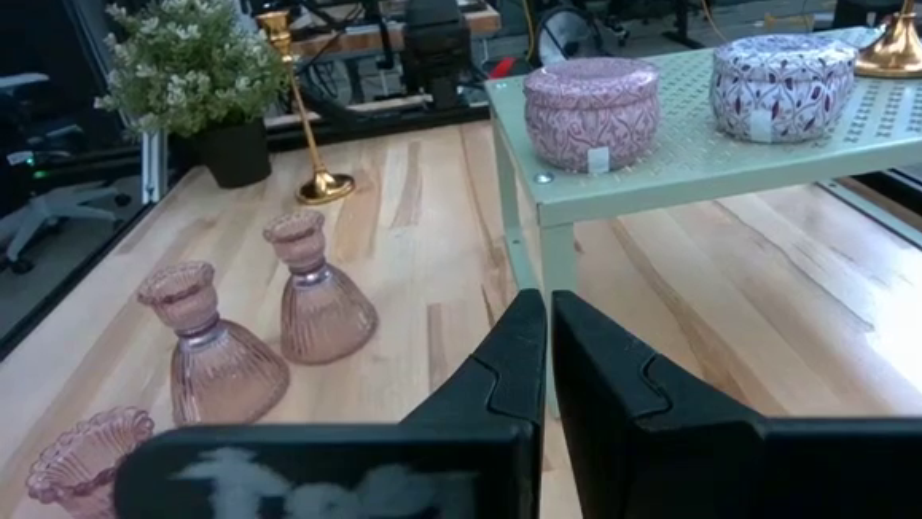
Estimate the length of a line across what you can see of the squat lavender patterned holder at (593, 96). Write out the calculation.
Actual size: about 5.9 cm
Edge pixels: (526, 115), (658, 115)
Apparent size = 658 - 526 = 132 px
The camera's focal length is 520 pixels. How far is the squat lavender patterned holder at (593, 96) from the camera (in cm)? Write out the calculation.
Distance = focal length * actual size / apparent size = 520 * 5.9 / 132 = 23.2 cm
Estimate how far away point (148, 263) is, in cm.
48.5
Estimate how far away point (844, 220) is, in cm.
42.1
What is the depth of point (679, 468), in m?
0.050
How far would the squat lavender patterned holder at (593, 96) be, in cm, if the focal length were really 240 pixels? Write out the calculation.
Distance = focal length * actual size / apparent size = 240 * 5.9 / 132 = 10.7 cm
